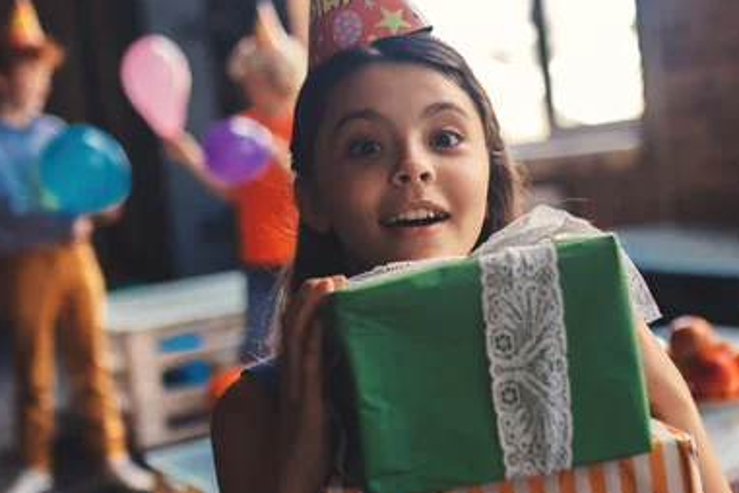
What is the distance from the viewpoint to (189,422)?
3.73 m

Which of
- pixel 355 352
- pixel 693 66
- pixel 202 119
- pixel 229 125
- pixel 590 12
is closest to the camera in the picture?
pixel 355 352

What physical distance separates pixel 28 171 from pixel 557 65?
2.55 m

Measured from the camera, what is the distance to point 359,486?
662 millimetres

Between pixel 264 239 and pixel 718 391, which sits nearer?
pixel 718 391

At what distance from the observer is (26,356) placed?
2955mm

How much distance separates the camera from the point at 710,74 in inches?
142

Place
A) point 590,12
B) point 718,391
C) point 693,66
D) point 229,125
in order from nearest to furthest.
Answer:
1. point 718,391
2. point 229,125
3. point 693,66
4. point 590,12

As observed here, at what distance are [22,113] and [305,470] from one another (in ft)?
7.99

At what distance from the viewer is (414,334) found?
0.63 metres

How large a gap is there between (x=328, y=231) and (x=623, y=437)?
0.38 meters

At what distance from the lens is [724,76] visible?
3.56 meters

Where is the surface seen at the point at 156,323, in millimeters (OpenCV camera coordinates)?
(-671, 241, 3250)

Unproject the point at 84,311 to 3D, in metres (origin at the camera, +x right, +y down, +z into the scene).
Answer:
(-0.83, 0.19, 3.00)

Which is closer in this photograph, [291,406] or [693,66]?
[291,406]

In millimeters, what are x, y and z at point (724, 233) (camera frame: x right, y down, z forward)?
(1175, -42, 3360)

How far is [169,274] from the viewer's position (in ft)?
20.2

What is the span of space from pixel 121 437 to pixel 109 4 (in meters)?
4.08

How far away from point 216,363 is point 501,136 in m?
2.64

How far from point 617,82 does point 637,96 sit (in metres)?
0.15

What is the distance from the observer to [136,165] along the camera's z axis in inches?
257

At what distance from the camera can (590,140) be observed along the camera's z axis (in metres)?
4.39

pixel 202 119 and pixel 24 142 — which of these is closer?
pixel 24 142
